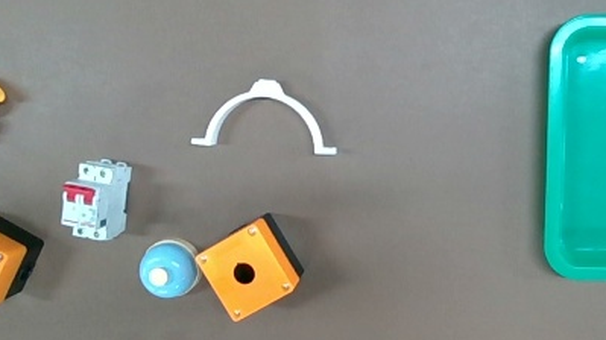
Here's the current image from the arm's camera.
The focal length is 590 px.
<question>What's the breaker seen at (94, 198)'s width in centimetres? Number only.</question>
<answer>6.2</answer>
